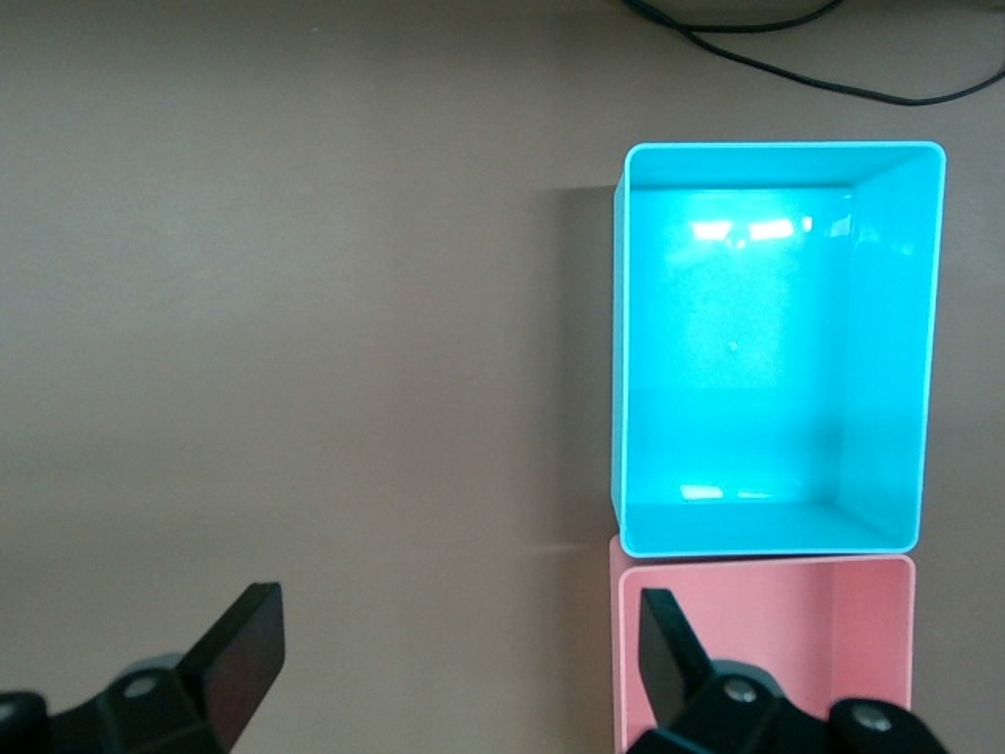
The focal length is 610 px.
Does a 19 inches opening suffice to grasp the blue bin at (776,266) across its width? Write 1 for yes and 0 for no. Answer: 1
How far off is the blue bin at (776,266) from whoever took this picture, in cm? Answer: 56 centimetres
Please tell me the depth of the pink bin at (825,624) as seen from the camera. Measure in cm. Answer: 59 centimetres
